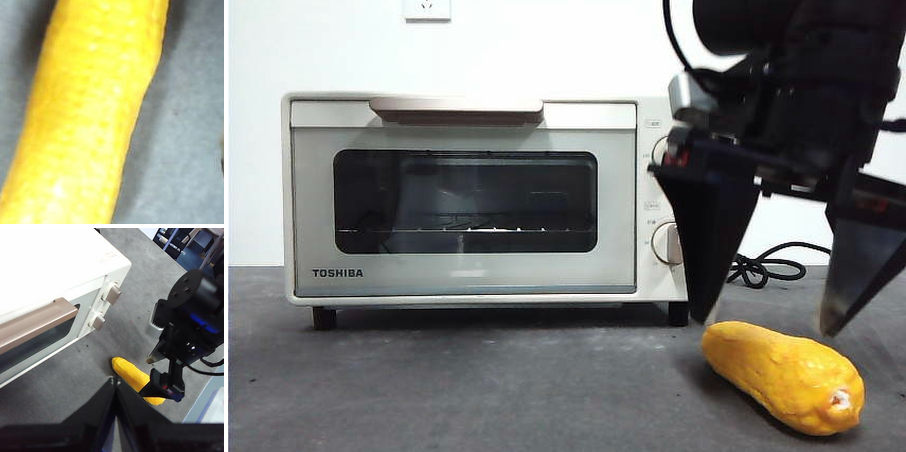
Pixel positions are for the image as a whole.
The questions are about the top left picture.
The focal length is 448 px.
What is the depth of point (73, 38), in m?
0.140
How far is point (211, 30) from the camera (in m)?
0.161
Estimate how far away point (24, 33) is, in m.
0.170
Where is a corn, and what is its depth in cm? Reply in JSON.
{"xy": [87, 111], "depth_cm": 13.9}
